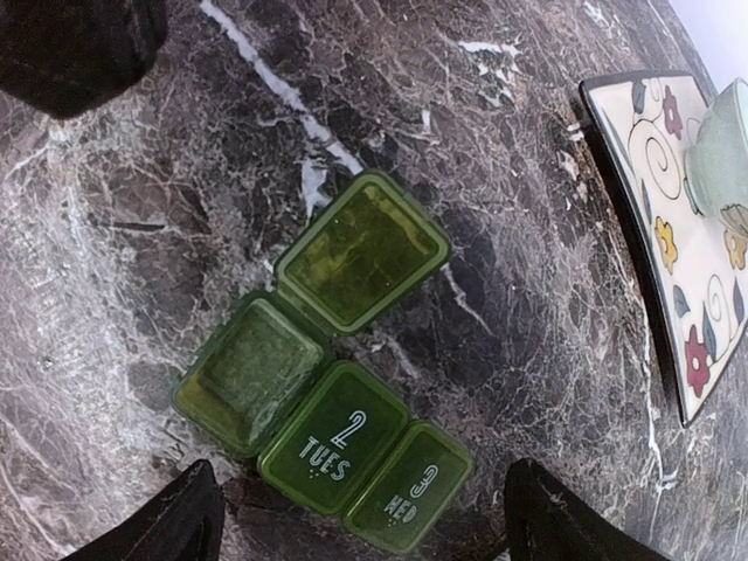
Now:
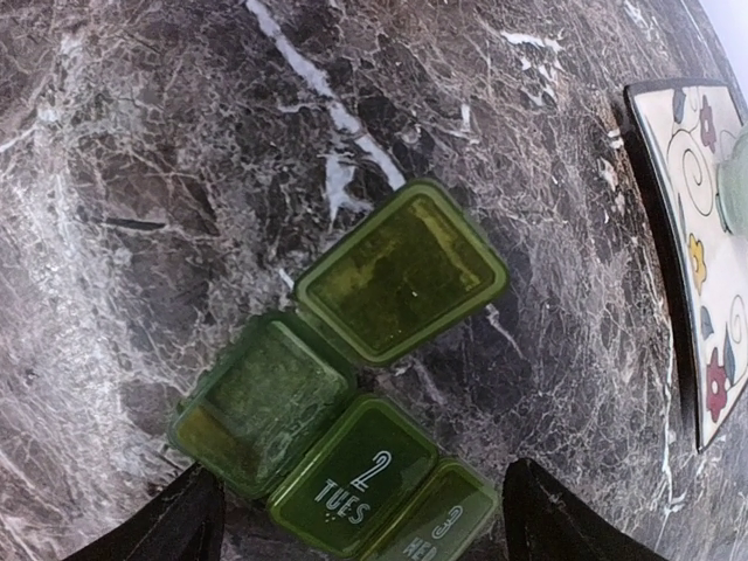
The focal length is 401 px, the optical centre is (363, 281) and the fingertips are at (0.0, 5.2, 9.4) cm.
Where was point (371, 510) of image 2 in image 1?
[351, 467]
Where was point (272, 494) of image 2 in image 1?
[262, 453]
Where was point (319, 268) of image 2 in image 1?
[293, 250]
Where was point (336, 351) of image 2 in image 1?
[313, 323]
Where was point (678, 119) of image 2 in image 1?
[639, 110]
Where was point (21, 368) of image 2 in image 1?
[39, 356]
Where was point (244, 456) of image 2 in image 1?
[238, 424]
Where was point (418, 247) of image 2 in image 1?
[375, 229]
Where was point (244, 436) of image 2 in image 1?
[238, 407]
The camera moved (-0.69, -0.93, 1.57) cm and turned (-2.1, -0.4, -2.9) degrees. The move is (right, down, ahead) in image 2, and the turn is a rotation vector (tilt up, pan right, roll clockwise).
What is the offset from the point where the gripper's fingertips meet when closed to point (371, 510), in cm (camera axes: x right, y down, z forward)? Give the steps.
In image 1: (351, 467)
Lens distortion: too large to triangulate
Depth by eye ≈ 8.7 cm
Right of the camera ≈ 0.2 cm
Down from the camera ≈ 5.6 cm
From the fingertips = (right, down, depth) - fingertips = (0.2, 5.6, 8.7) - (0.0, 5.2, 9.4) = (0.2, 0.4, -0.7) cm
Between the fingers? yes
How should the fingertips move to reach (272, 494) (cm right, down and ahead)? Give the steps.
In image 1: (262, 453)
Lens distortion: too large to triangulate
Depth by eye ≈ 8.1 cm
Right of the camera ≈ -2.1 cm
Down from the camera ≈ 4.9 cm
From the fingertips = (right, down, depth) - fingertips = (-2.1, 4.9, 8.1) - (0.0, 5.2, 9.4) = (-2.1, -0.3, -1.3) cm
Between the fingers? maybe
